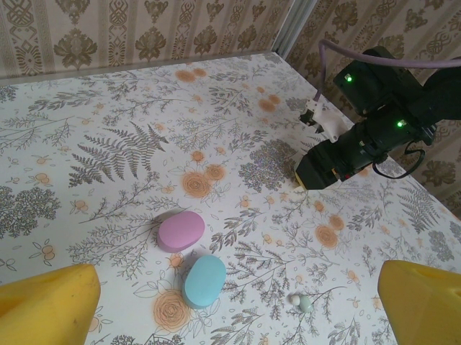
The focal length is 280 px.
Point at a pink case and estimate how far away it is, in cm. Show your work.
Position in the image: (181, 231)
Endpoints: (158, 242), (203, 220)
Size in pixels = sqrt((203 - 158)^2 + (242 - 220)^2) = 50 px
Real size ≈ 6.1 cm
Depth = focal length * real size / size in pixels = 280 * 6.1 / 50 = 34.2 cm
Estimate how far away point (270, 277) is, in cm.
36.6
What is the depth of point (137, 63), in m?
0.567
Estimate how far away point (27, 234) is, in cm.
29.7
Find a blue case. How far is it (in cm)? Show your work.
Position in the image: (204, 280)
Endpoints: (192, 308), (216, 256)
Size in pixels = sqrt((216 - 192)^2 + (308 - 256)^2) = 57 px
Real size ≈ 6.1 cm
Depth = focal length * real size / size in pixels = 280 * 6.1 / 57 = 30.0 cm
